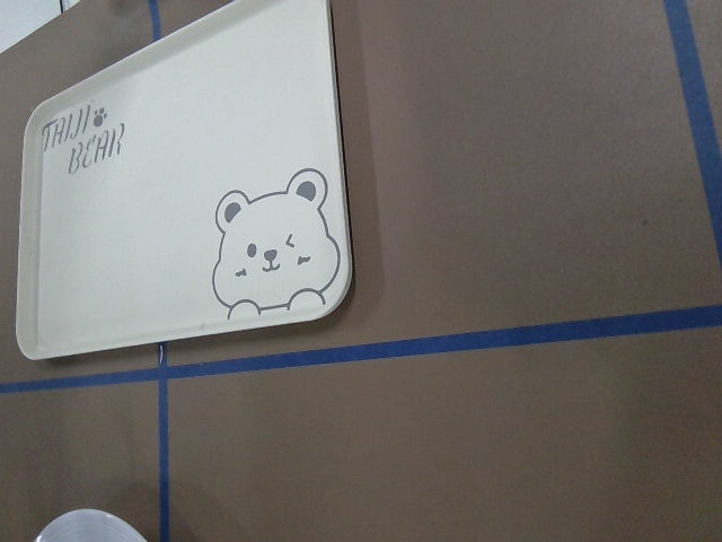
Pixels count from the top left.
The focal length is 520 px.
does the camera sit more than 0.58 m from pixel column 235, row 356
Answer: no
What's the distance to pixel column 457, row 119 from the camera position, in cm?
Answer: 32.9 cm
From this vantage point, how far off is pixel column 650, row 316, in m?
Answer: 0.265 m
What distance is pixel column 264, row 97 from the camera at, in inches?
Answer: 16.0 in
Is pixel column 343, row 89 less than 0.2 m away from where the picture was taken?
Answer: no
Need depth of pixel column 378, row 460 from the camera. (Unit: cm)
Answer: 32.6 cm
